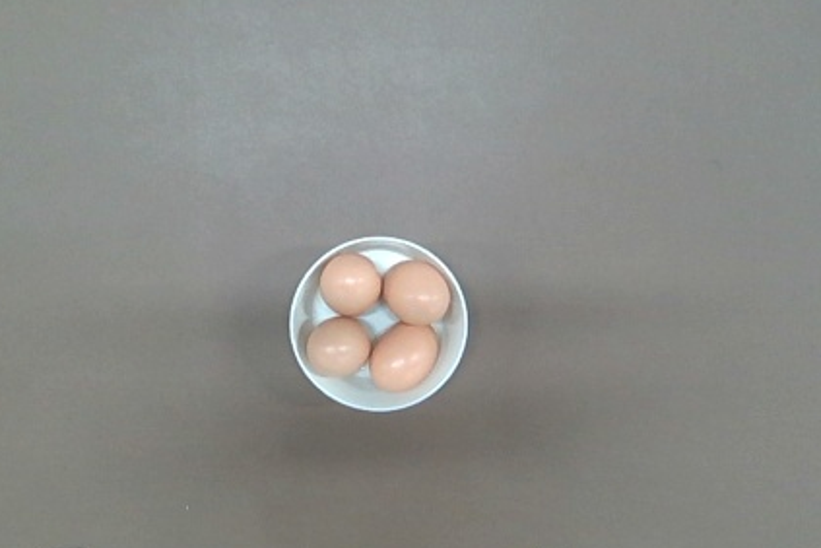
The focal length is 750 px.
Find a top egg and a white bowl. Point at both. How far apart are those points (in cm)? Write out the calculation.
Top egg: pixel (348, 280), depth ≈ 49.4 cm
White bowl: pixel (356, 391), depth ≈ 52.3 cm
Difference across the image ≈ 7.6 cm
Depth difference = 52.3 - 49.4 = 2.9 cm
Straight-line distance = sqrt(difference across the image^2 + depth difference^2) = sqrt(7.6^2 + 2.9^2) = 8.1 cm
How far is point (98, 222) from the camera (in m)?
0.541
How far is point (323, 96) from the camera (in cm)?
52.7
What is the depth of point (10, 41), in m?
0.522
